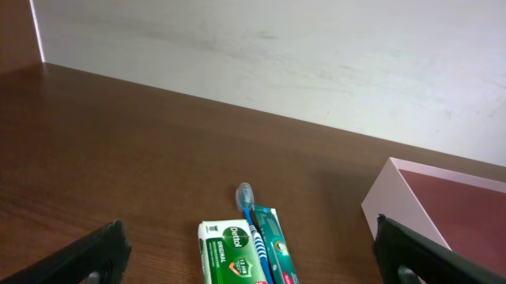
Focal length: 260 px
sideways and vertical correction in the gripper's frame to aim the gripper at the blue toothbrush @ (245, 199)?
1.0 cm to the left; 13.9 cm down
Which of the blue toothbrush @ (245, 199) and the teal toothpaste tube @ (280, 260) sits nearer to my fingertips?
teal toothpaste tube
